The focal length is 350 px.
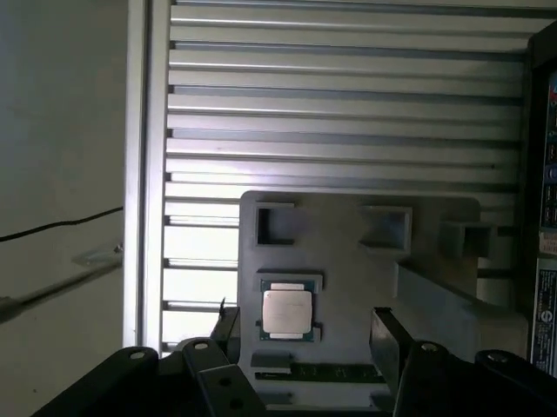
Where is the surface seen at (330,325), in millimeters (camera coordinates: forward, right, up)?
(311, 46, -102)

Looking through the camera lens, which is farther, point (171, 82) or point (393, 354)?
point (171, 82)

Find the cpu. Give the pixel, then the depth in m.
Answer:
(287, 311), 0.296 m

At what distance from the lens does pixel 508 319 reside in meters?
0.17

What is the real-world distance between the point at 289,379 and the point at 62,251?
3.728 ft

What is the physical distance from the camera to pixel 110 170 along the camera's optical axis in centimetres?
114.6

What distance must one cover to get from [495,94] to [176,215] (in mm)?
311

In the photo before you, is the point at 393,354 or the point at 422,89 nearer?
the point at 393,354

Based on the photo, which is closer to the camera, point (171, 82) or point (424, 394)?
point (424, 394)

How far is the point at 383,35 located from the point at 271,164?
0.505 ft

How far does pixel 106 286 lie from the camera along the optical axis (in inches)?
45.34

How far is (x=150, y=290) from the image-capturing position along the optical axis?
1.041 ft

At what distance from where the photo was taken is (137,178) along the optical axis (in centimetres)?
31.2

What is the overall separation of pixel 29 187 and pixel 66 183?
0.422 feet

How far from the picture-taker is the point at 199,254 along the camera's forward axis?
1.039 feet

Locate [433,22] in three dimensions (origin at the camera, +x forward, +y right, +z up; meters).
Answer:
(0.306, 0.139, 0.172)

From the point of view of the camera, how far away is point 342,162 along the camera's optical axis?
1.027 ft

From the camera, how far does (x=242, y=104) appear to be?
0.31 metres
